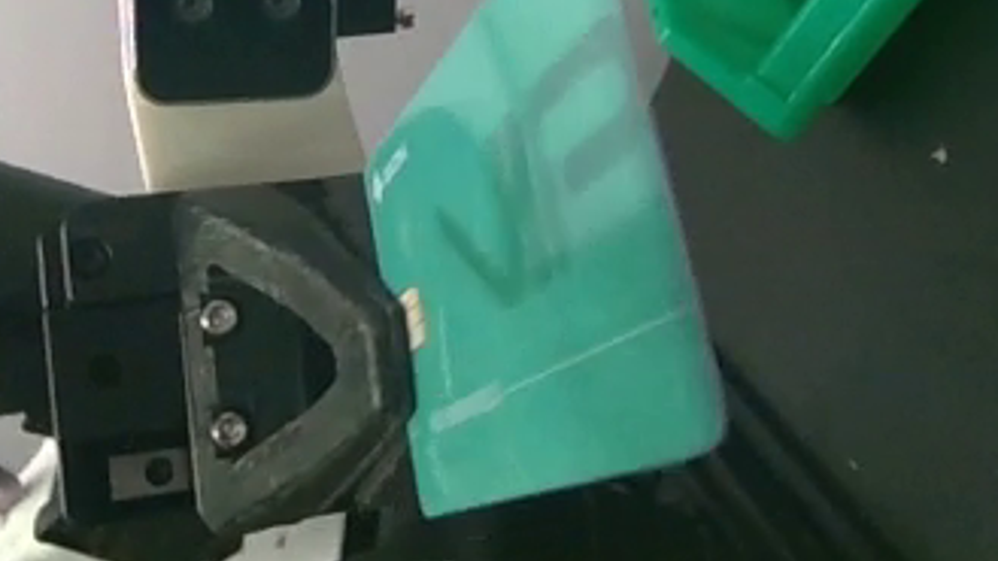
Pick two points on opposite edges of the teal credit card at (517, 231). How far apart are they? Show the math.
Physical size ~ 5.4 cm
Endpoints: (467, 28), (581, 484)
Apparent size = sqrt((581 - 467)**2 + (484 - 28)**2) = 470 px
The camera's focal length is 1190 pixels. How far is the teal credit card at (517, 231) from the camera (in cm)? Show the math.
Distance = focal length * physical size / apparent size = 1190 * 5.4 / 470 = 13.7 cm
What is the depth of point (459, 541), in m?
0.394
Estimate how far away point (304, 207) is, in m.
0.216
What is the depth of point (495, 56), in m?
0.136
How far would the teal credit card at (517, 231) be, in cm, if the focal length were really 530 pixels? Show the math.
Distance = focal length * physical size / apparent size = 530 * 5.4 / 470 = 6.1 cm
